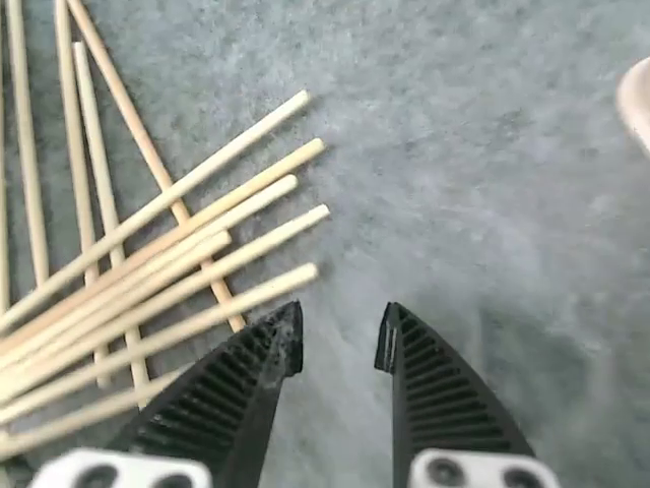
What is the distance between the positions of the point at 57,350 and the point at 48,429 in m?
0.032

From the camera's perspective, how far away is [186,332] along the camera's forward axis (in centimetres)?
18.7

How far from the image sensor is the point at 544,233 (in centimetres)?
18.0

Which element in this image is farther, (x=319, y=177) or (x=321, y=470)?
(x=319, y=177)

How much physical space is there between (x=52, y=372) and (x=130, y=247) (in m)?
0.060

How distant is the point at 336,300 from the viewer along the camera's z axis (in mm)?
185

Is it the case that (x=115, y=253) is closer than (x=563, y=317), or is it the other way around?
(x=563, y=317)

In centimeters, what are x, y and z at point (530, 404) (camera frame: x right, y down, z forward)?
(7.1, 5.8, 16.8)

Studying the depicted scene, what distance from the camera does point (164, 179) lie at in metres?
0.202

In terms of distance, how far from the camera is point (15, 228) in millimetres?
208

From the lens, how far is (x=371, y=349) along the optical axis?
0.589ft

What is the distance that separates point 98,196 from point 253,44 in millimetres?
100

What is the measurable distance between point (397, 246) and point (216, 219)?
0.078 meters

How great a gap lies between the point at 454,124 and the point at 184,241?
12.5 centimetres

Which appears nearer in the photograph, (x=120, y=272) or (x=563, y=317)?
(x=563, y=317)

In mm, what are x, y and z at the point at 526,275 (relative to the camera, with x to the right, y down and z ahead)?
(74, 12, 177)

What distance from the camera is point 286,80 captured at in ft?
0.685

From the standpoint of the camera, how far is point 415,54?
0.204 m

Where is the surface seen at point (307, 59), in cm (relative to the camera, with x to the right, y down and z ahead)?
(-1.3, -8.5, 21.0)

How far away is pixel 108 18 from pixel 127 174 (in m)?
0.086

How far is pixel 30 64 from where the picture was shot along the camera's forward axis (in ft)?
0.748
